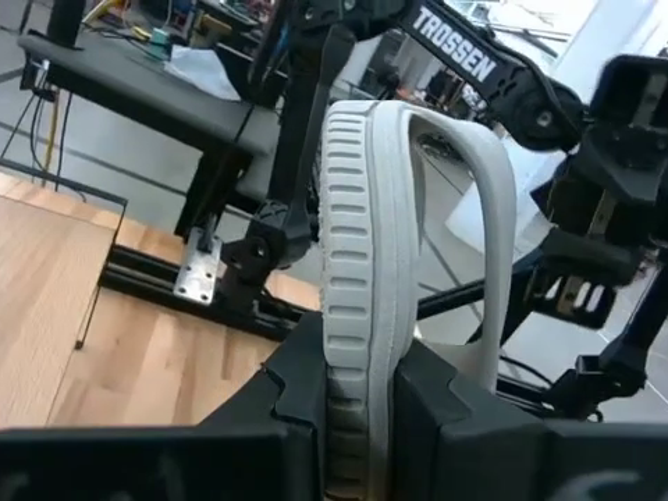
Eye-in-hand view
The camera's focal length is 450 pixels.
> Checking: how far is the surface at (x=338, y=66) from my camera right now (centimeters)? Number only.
47.6
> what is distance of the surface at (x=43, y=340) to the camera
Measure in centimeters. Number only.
26.7
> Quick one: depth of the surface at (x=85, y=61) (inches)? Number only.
30.5
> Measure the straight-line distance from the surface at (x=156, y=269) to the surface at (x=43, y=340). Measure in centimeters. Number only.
34.0
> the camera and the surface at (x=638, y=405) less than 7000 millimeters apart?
Yep
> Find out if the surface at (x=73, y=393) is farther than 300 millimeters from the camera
Yep
